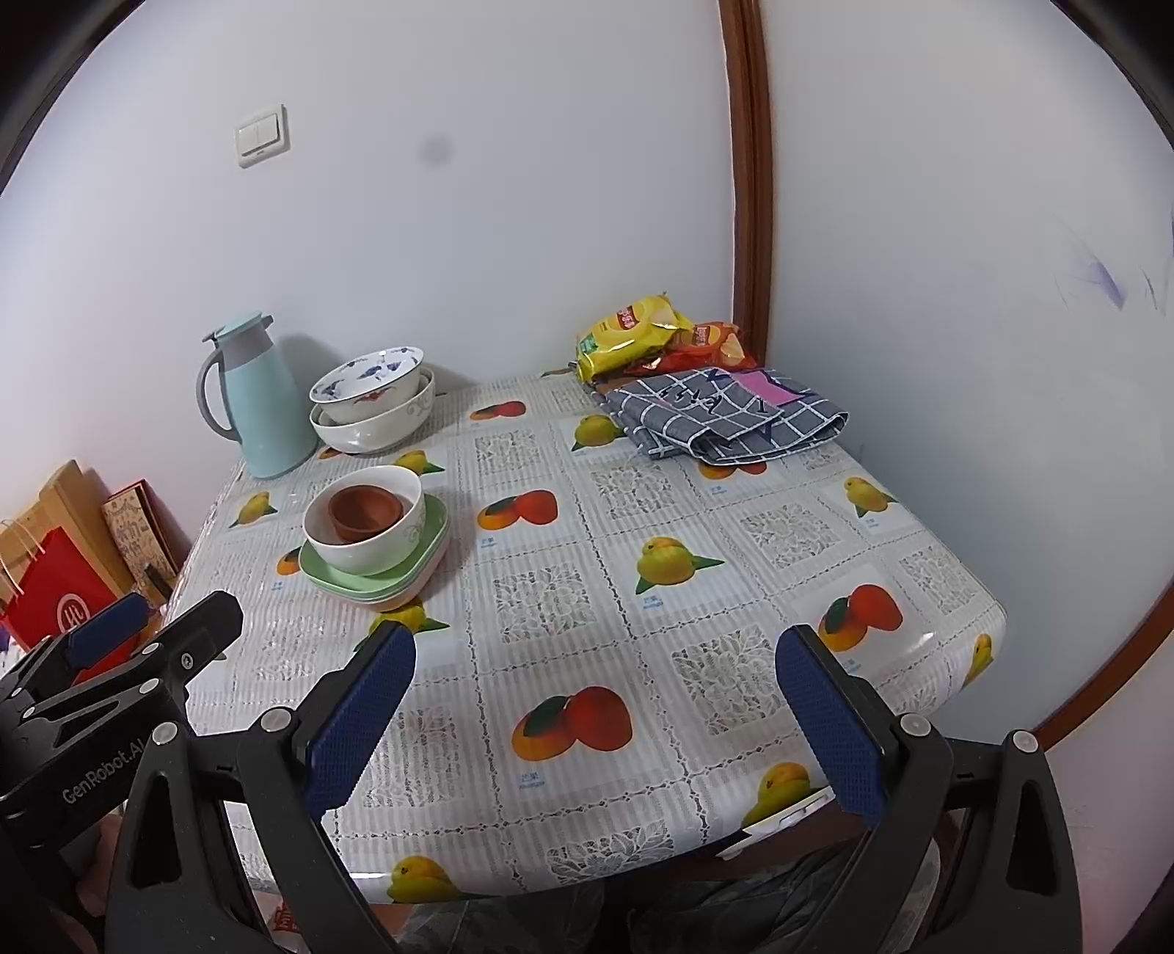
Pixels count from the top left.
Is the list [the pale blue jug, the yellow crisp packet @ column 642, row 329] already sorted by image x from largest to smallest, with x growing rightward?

no

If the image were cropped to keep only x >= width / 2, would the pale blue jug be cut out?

yes

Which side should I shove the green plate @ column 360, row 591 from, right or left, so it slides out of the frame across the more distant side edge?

left

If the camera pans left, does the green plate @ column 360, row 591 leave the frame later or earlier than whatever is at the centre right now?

later

